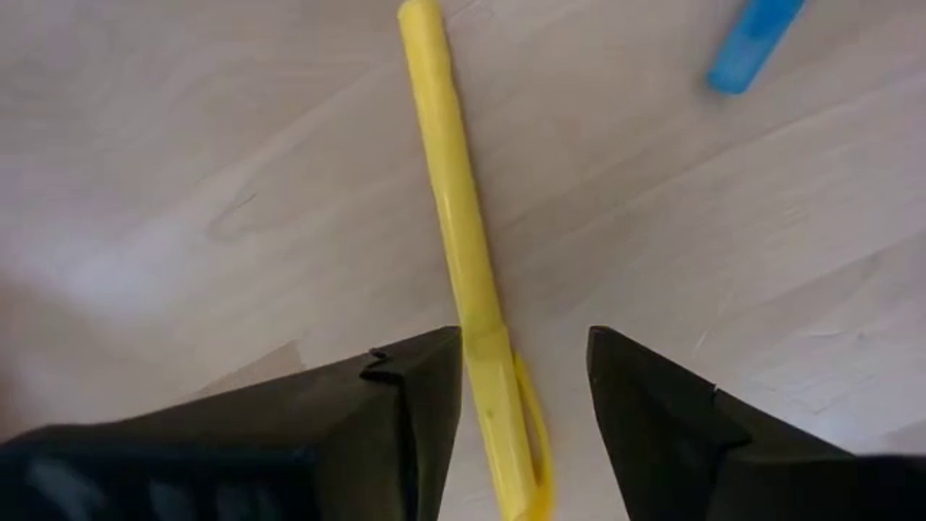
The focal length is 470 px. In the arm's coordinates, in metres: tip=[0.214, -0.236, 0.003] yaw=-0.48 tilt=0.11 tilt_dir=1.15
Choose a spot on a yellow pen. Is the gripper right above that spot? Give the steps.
Yellow pen: pixel (462, 261)
Spot straight below the gripper: (508, 336)
Error right in the picture ≈ -0.012 m
Error up in the picture ≈ 0.020 m
Picture right, in the arm's axes = (cos(yaw), sin(yaw)) = (cos(-0.48), sin(-0.48)) = (0.887, -0.462)
Picture up, in the arm's axes = (-sin(yaw), cos(yaw)) = (0.462, 0.887)
Move = error right × picture right + error up × picture up = -0.012 × (0.887, -0.462) + 0.020 × (0.462, 0.887) = (-0.001, 0.023) m
New position = tip + move = (0.214, -0.236) + (-0.001, 0.023) = (0.213, -0.213) m
Length of the move = √((-0.001)² + 0.023²) = 0.023 m
Lined up (within 0.02 m)? 0.023 ≥ 0.02, so no
